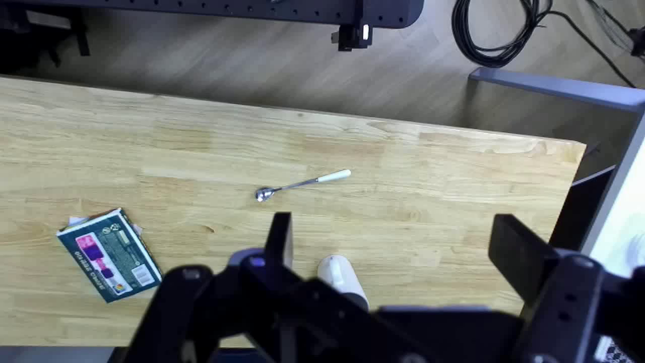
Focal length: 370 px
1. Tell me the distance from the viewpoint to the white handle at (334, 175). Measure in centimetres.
67.0 centimetres
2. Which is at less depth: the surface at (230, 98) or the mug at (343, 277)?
the mug at (343, 277)
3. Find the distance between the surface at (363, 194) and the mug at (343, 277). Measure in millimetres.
157 millimetres
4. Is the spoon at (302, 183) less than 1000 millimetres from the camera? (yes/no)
yes
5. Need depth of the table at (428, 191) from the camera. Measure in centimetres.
71.0 centimetres
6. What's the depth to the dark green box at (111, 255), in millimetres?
651 millimetres
